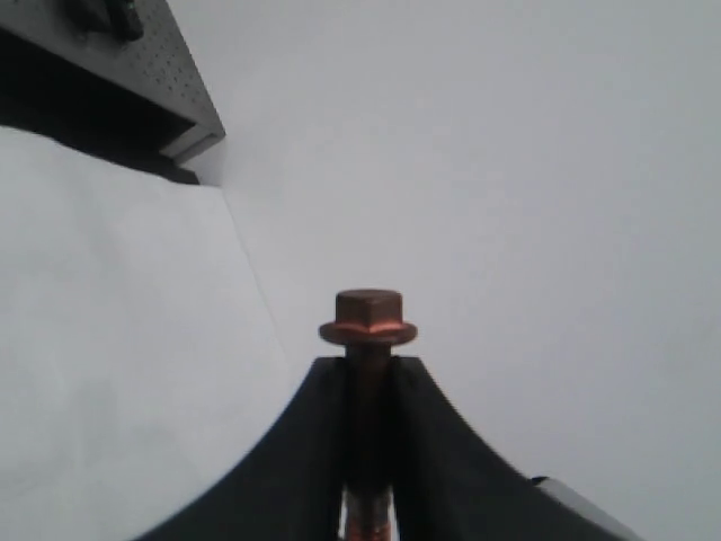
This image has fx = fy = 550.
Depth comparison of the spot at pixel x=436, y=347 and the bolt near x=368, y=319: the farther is the spot at pixel x=436, y=347.
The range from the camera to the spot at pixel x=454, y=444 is 81 mm.
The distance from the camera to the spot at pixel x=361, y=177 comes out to 710 mm.
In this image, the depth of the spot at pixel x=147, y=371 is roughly 486 mm.
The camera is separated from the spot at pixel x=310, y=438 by 83 mm.
